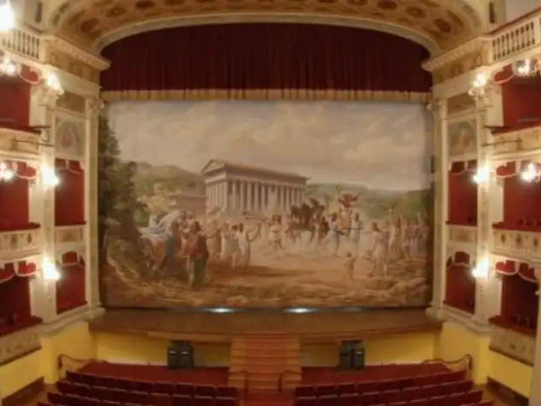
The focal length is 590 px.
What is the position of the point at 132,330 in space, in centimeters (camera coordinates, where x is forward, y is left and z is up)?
(1560, 361, -335)

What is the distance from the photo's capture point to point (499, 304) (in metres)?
14.2

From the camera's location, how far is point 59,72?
49.8 feet

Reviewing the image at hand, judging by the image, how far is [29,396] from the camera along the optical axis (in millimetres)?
13734

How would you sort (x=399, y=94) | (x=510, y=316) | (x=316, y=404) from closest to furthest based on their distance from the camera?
(x=316, y=404) < (x=510, y=316) < (x=399, y=94)

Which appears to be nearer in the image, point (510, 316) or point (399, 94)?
point (510, 316)

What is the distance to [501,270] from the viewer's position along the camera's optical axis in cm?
1388

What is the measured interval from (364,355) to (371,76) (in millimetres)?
8107

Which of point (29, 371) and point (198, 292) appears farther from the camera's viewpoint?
point (198, 292)

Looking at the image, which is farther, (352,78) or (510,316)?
(352,78)

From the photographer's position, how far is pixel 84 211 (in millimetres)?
16645

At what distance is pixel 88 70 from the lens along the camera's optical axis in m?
16.8

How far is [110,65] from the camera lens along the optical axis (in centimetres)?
1763

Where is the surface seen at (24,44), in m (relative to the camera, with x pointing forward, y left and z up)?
(14.02, 5.75, 3.72)

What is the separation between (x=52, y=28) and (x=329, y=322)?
10.5 m

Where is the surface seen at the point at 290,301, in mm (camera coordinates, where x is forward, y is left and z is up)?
(17693, -599, -2964)

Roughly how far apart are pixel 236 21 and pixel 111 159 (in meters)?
5.58

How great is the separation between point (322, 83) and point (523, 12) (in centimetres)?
572

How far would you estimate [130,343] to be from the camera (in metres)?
16.2

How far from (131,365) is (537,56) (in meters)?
12.8

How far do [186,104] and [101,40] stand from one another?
3055 mm

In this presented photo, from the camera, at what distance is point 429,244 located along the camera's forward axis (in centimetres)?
1755

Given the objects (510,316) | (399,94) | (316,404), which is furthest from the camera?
(399,94)
